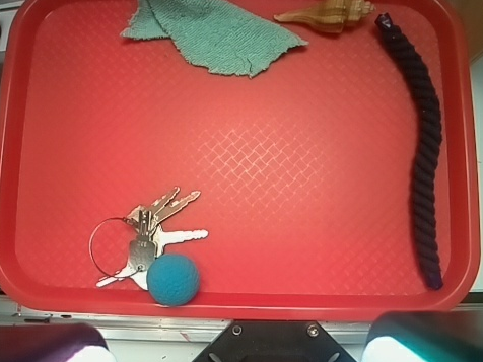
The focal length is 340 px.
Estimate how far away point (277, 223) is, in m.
0.299
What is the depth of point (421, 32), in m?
0.310
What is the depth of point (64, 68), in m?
0.312
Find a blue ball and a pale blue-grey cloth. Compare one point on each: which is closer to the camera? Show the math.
Blue ball: pixel (175, 279), depth ≈ 26.9 cm
Pale blue-grey cloth: pixel (209, 31), depth ≈ 31.0 cm
Compare the depths: 26.9 < 31.0
Closer to the camera: blue ball
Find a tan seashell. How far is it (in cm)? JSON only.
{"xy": [330, 15], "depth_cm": 30.0}
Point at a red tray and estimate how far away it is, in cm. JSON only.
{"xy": [305, 178], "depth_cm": 30.2}
